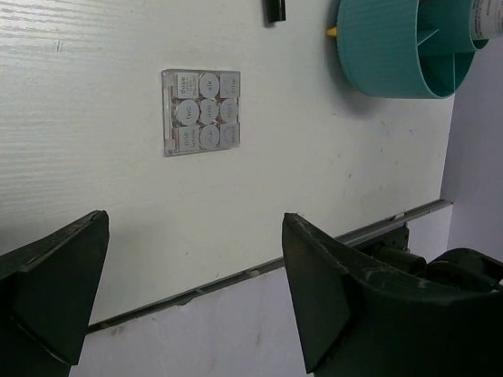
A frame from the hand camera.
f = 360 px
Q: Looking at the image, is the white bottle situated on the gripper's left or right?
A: To bring the tool in line with the white bottle, nudge it right.
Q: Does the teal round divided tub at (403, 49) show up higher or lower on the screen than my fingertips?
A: In the photo, the teal round divided tub at (403, 49) appears higher than the fingertips.
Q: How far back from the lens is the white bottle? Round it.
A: The camera depth at the white bottle is 30 cm.
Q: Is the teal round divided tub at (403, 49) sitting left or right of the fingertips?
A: The teal round divided tub lies to the gripper's right.
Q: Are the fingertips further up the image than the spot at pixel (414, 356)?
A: Yes.
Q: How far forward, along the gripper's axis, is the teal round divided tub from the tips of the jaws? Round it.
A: Projected onto the approach axis, the distance from the fingertips to the teal round divided tub comes to 21 cm.
